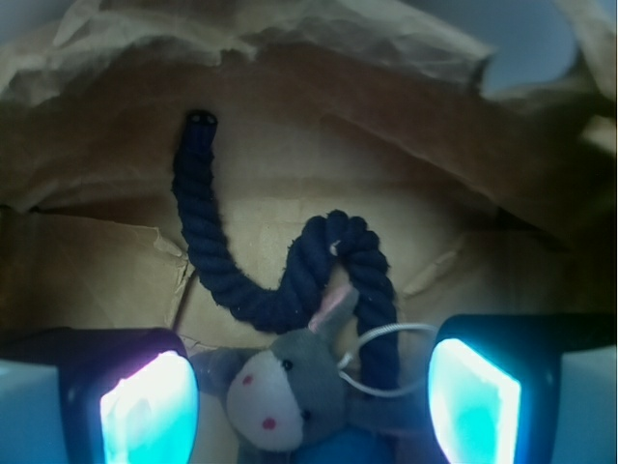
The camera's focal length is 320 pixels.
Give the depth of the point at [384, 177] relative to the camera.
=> 14.3 centimetres.
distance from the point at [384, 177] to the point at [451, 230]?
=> 3.8 centimetres.
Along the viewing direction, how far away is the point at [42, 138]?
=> 10.9 centimetres.
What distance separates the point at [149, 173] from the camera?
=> 15.2 centimetres.
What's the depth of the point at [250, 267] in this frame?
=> 14.9 centimetres.
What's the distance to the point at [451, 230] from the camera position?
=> 14.0 centimetres.
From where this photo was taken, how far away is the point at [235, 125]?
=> 13.1 centimetres.
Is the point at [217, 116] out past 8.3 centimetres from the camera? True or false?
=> True.
